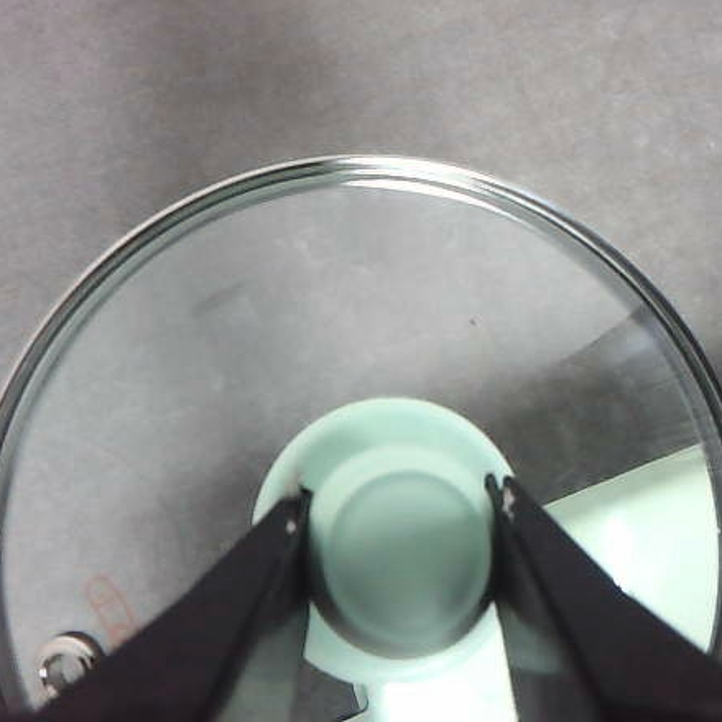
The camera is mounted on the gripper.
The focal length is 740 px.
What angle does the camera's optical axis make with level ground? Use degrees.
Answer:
81
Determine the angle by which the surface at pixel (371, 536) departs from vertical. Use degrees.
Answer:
84
